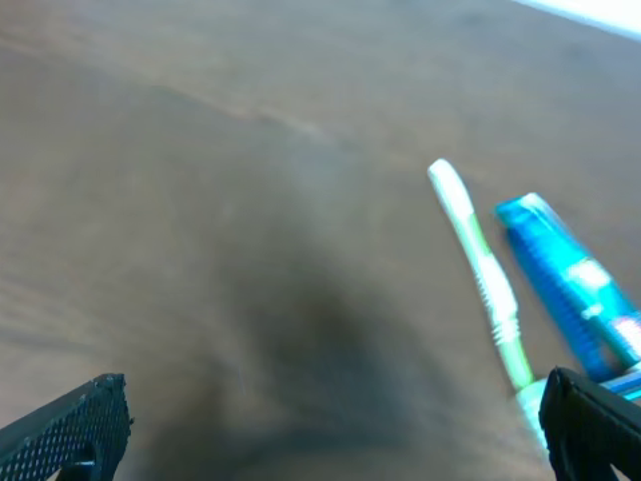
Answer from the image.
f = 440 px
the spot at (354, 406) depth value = 7.9 inches
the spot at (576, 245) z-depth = 11.3 inches
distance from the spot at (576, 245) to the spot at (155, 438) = 10.8 inches
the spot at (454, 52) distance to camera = 16.0 inches
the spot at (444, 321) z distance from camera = 9.3 inches
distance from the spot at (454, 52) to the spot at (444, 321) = 11.3 inches
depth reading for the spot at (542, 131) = 14.0 inches
